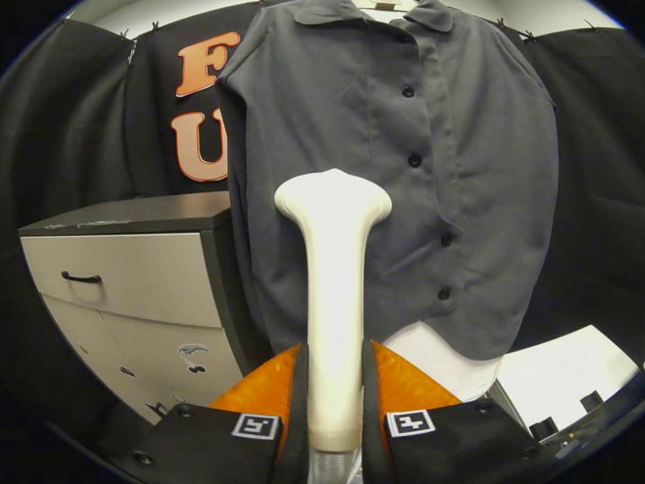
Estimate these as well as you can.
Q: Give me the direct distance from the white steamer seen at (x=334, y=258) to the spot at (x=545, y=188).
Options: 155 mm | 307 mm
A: 307 mm
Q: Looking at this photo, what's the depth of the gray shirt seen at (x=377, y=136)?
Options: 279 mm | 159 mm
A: 279 mm
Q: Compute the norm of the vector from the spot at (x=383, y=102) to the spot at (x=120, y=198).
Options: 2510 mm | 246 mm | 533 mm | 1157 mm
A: 1157 mm
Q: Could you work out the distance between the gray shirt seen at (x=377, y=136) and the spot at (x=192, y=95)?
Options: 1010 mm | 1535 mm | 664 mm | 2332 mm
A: 1010 mm
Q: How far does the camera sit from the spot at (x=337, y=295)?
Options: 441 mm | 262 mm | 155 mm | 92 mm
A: 155 mm
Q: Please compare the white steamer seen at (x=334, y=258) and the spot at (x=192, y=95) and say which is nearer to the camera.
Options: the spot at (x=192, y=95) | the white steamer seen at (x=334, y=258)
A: the white steamer seen at (x=334, y=258)
